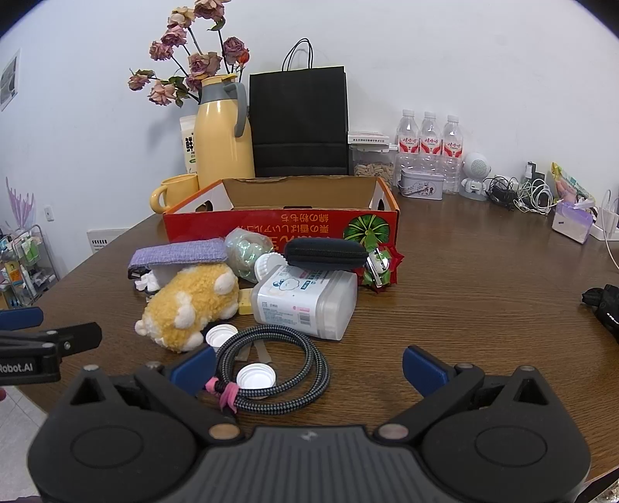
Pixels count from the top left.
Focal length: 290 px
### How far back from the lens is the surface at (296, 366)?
22.6 cm.

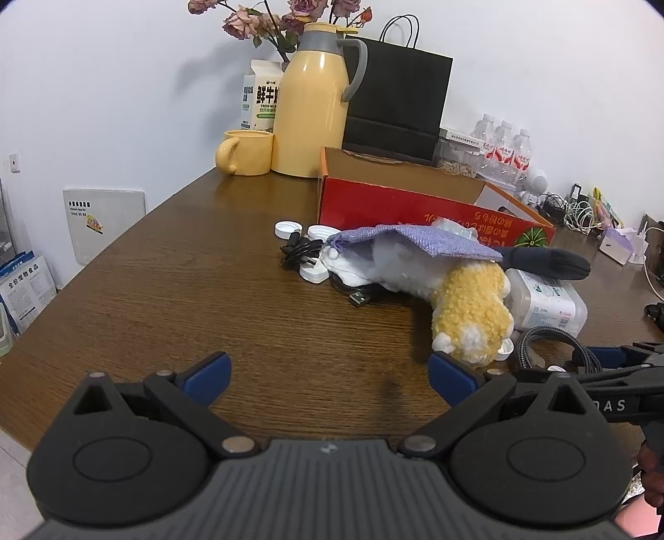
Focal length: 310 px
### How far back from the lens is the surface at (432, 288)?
23.0 cm.

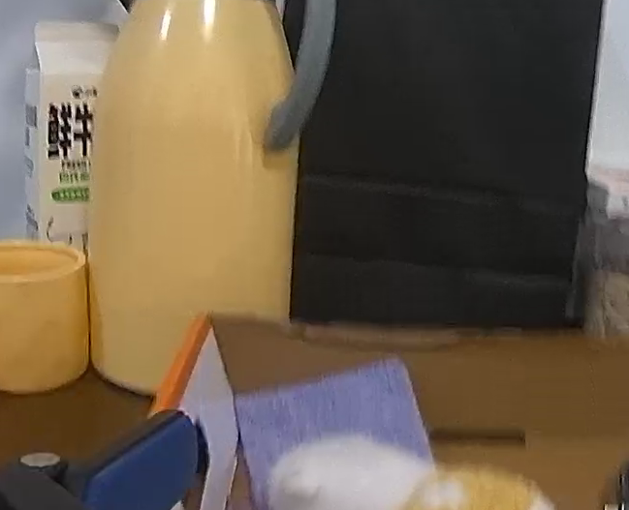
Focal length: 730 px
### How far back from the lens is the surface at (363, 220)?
56.7 cm.

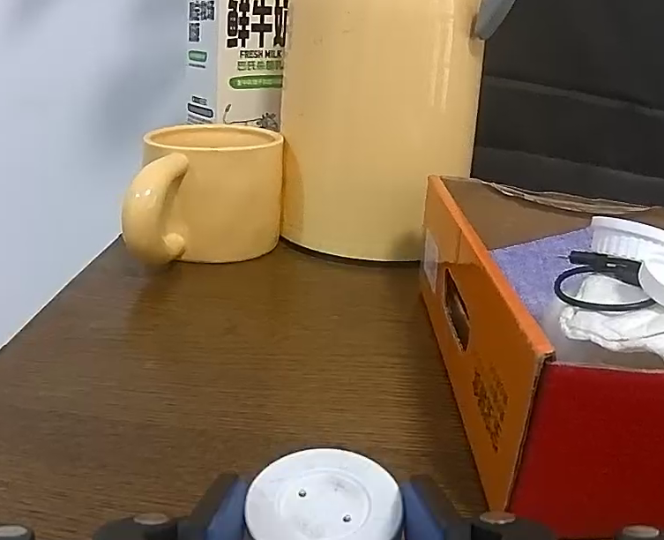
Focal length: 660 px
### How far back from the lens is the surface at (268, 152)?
41.8 cm.

